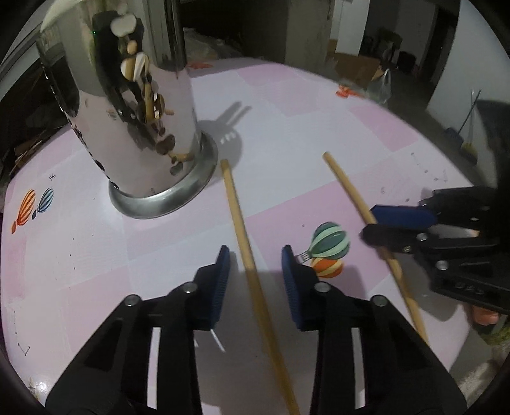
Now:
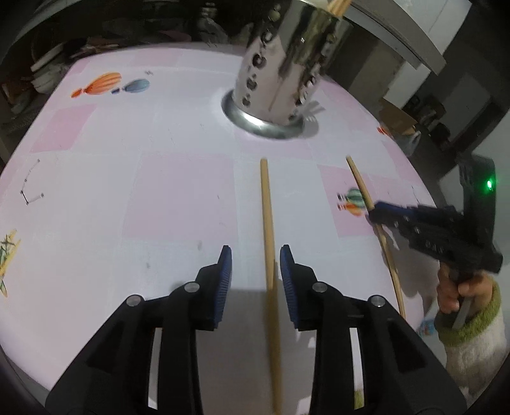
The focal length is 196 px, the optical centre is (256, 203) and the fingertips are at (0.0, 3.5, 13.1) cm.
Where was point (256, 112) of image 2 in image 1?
[130, 191]
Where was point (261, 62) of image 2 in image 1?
[80, 135]
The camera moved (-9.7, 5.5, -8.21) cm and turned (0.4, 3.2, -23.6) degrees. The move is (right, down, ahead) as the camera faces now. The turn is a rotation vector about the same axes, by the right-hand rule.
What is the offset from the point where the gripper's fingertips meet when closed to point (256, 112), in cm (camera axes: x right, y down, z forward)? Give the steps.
Match in image 1: (130, 191)
Lens distortion: too large to triangulate
Estimated depth ≈ 21.1 cm
Right of the camera ≈ 0.0 cm
Down from the camera ≈ -10.5 cm
Offset = (right, down, depth) - fingertips = (0.0, -10.5, 21.1) - (0.0, 3.5, 13.1) = (0.0, -14.0, 8.0) cm
Would the fingertips close on that exact spot? no
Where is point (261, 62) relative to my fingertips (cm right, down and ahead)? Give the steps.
Match in image 1: (80, 135)
Lens distortion: too large to triangulate
Estimated depth ≈ 16.0 cm
Right of the camera ≈ 0.5 cm
Down from the camera ≈ -14.1 cm
Offset = (right, down, depth) - fingertips = (0.5, -14.1, 16.0) - (0.0, 3.5, 13.1) = (0.5, -17.6, 2.9) cm
Would the fingertips close on that exact spot? no
